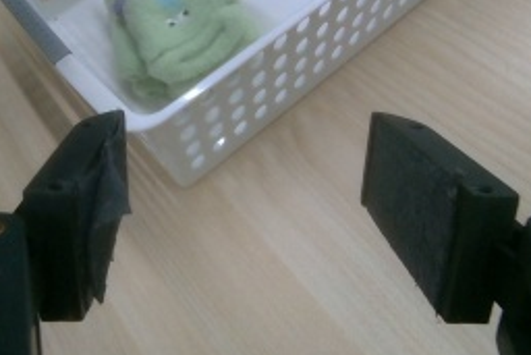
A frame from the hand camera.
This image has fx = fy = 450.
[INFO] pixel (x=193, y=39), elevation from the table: 45 mm
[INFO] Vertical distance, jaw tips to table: 137 mm
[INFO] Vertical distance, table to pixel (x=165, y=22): 43 mm
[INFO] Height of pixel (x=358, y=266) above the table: 0 mm
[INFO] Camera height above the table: 234 mm
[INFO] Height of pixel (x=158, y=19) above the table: 46 mm
